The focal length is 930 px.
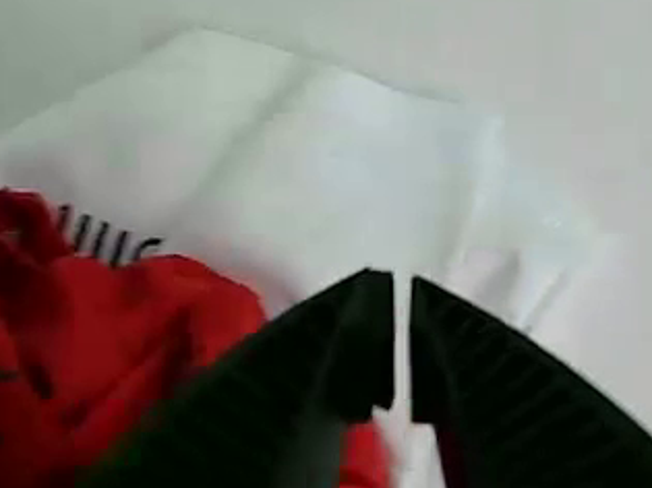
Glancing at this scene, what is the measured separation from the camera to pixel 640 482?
0.296 feet

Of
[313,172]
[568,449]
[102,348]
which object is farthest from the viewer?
[313,172]

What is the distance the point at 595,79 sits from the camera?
282 millimetres

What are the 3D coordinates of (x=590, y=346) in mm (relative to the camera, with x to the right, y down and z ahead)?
(77, 30, 269)

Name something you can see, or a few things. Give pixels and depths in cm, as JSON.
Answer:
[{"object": "white shirt", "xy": [294, 158], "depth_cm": 27.0}, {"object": "crumpled red shirt", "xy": [5, 333], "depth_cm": 22.4}]

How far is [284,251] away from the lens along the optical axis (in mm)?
263

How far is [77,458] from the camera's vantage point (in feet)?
0.71

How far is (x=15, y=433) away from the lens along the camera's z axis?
0.22m

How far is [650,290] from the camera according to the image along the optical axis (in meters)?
0.27

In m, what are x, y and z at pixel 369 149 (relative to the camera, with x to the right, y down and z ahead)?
(0.012, -0.027, 0.270)

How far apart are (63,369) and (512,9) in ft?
0.56

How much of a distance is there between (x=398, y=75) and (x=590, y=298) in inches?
3.57

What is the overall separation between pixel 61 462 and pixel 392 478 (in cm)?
8.1

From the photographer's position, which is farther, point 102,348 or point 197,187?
point 197,187

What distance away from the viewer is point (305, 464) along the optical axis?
0.326ft

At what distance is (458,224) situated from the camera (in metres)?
0.26

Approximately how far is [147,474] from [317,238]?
16.8 cm

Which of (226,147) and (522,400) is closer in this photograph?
(522,400)
